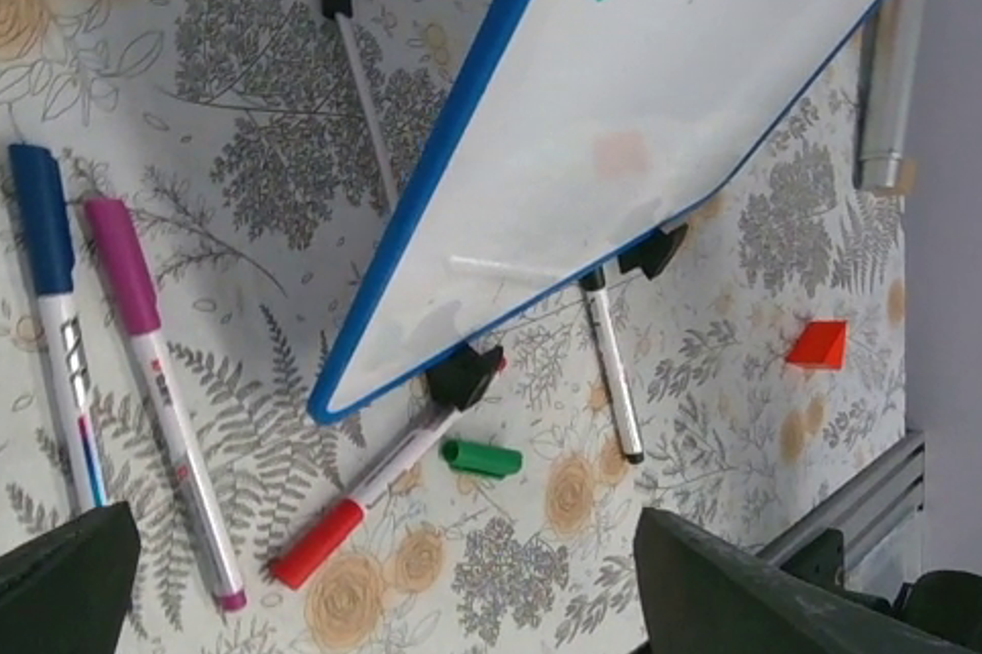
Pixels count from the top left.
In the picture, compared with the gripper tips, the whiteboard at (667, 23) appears higher.
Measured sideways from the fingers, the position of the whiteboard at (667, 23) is 7.8 cm to the right.
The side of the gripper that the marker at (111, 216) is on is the left.
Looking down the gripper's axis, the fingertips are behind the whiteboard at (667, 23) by 15.7 cm.
